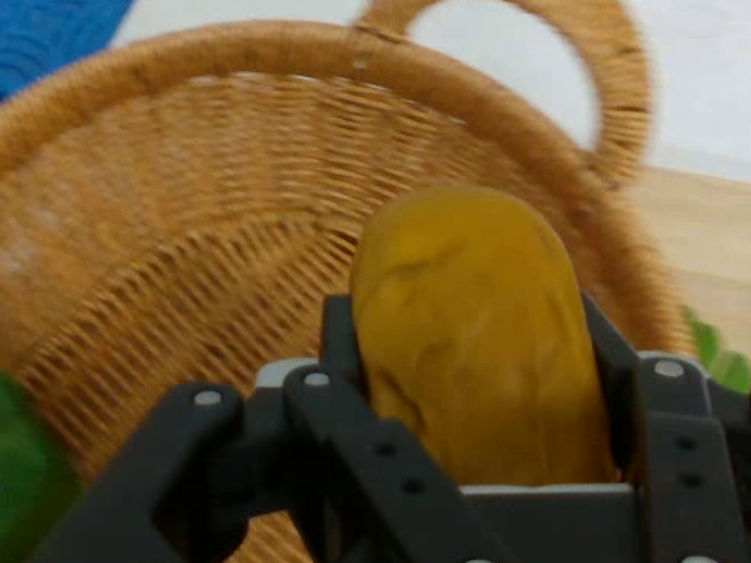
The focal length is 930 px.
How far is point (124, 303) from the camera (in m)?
0.366
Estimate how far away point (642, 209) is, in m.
0.391
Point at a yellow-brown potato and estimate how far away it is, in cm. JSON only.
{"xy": [468, 304], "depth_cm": 16.0}
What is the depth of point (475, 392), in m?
0.152
